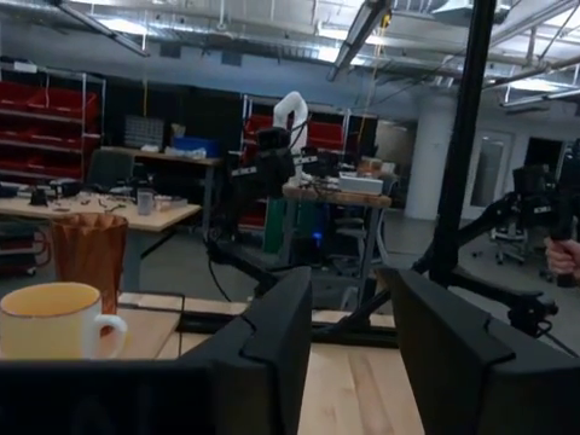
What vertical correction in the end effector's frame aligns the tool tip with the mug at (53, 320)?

For the arm to point straight at the mug at (53, 320), its up/down shift in the gripper's own frame is 0.158 m down.

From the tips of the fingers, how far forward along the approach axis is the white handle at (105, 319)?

Looks like 0.251 m.

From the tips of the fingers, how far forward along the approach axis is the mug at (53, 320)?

Looks like 0.215 m.

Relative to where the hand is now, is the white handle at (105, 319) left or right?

Left, I think.

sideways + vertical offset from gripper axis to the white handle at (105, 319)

It's 0.241 m left and 0.181 m down in the gripper's frame.

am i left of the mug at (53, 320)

nope

